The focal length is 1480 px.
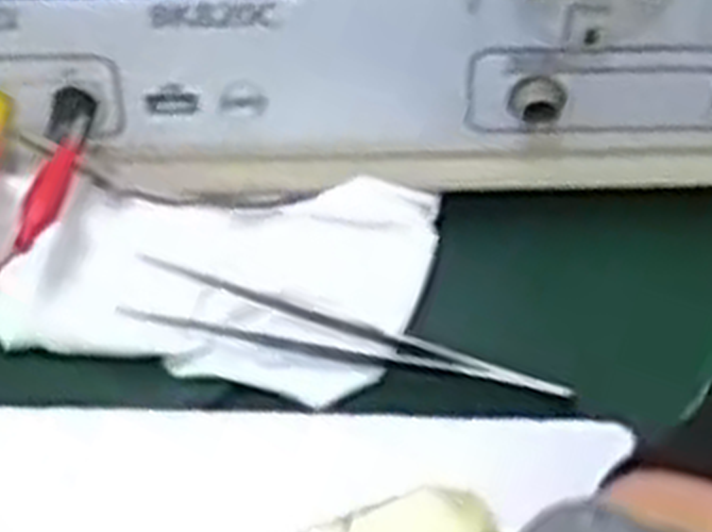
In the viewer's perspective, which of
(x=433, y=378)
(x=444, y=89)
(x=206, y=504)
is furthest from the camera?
(x=444, y=89)

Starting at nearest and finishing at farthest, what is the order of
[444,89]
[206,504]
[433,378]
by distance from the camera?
[206,504]
[433,378]
[444,89]

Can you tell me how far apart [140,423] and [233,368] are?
3.7 cm

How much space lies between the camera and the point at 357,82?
0.498 meters

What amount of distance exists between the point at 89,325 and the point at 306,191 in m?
0.076

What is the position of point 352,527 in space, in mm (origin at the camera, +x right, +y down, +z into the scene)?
(-1, 61, 349)

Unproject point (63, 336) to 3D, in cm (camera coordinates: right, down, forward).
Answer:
(-8.1, 2.0, 40.8)

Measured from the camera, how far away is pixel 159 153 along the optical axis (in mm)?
435

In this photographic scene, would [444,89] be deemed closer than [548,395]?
No

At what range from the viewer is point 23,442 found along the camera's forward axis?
372 mm

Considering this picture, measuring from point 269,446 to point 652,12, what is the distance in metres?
0.158

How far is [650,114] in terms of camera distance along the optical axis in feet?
1.400

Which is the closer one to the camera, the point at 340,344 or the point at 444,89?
the point at 340,344

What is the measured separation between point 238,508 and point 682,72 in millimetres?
176

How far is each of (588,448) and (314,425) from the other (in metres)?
0.068

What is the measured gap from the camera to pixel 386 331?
0.401m

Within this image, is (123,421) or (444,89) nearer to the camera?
(123,421)

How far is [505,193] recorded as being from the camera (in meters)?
0.438

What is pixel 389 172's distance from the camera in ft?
1.424

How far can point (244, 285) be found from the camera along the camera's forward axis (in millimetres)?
412

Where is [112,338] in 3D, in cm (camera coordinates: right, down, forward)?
(-6.7, 2.0, 40.7)

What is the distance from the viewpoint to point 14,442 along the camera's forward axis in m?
0.372

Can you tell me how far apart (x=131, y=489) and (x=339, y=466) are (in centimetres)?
5.1
